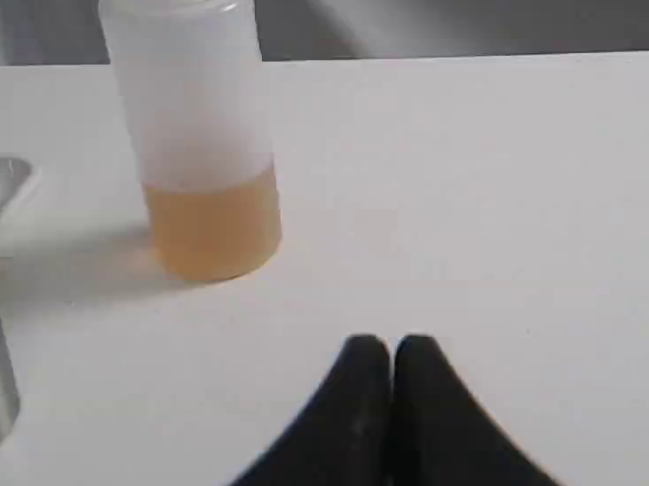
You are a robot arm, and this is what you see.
Give the depth of the surface at (90, 210) relative to the camera.
Answer: 489 mm.
depth of the surface at (429, 403)
Answer: 94 mm.
does the surface at (222, 243) sit further than 1000 mm away from the lens
Answer: Nope.
Is the camera closer to the surface at (180, 485) than to the surface at (281, 160)?
Answer: Yep.
Is the surface at (3, 164) less than 300 mm from the camera?
Answer: Nope.
For this image, determine the depth of the surface at (178, 149).
Answer: 383 mm.
